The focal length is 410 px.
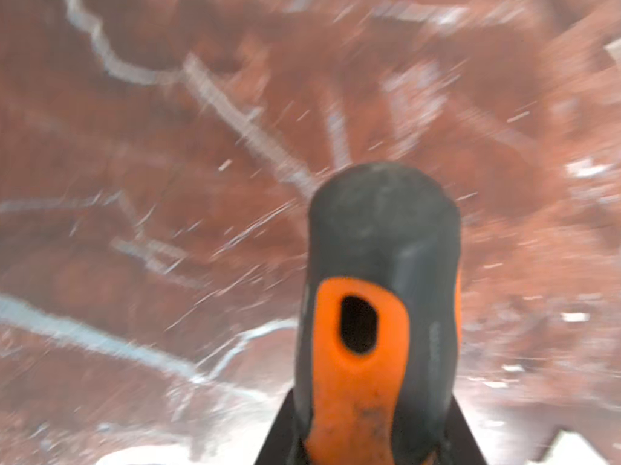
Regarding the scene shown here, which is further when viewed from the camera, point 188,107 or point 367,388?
point 188,107

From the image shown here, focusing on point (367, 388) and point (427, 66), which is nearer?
point (367, 388)

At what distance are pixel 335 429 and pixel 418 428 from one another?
13 millimetres

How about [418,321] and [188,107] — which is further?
[188,107]

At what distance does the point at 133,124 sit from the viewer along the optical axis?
0.546ft

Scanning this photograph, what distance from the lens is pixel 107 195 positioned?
168 mm

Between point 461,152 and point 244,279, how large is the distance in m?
0.11

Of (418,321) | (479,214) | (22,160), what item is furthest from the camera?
(479,214)

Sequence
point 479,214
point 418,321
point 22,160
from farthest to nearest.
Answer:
point 479,214
point 22,160
point 418,321

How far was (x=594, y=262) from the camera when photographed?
0.636ft

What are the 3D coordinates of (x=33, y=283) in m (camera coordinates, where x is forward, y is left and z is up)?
(0.169, 0.098, -0.016)

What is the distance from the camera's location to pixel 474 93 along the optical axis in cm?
17.9

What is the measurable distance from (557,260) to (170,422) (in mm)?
186

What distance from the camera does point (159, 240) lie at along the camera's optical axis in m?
0.17

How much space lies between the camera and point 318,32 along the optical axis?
0.555 feet

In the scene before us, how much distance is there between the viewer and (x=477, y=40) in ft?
0.58

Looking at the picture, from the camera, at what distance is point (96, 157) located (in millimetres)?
167

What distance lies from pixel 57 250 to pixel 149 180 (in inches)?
1.54

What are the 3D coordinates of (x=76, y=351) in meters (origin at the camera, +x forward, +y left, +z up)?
(0.174, 0.084, -0.040)

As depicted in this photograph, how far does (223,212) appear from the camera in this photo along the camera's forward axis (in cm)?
17.3

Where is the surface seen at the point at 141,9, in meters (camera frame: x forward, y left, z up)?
(0.162, 0.065, 0.082)

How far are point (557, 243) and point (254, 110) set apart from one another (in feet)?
0.52

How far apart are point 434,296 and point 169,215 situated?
0.438 ft
